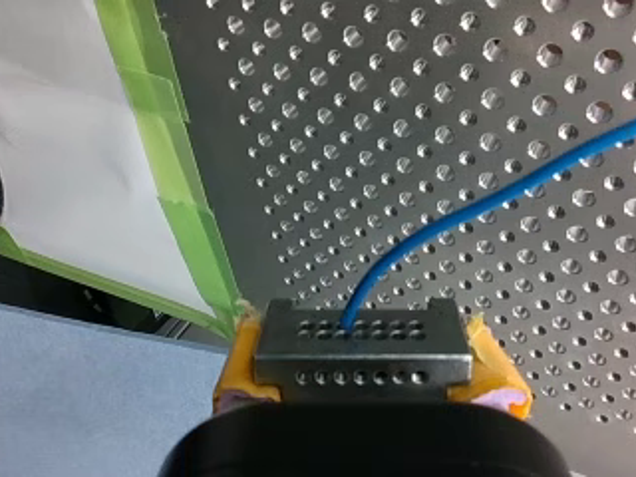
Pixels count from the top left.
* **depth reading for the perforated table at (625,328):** 28.0 cm
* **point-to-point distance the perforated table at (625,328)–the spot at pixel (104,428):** 53.1 cm
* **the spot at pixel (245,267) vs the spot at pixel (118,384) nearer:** the spot at pixel (245,267)
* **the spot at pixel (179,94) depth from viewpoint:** 32.8 cm
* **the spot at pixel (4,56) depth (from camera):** 40.6 cm
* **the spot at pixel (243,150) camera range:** 33.3 cm
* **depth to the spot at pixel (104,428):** 63.1 cm
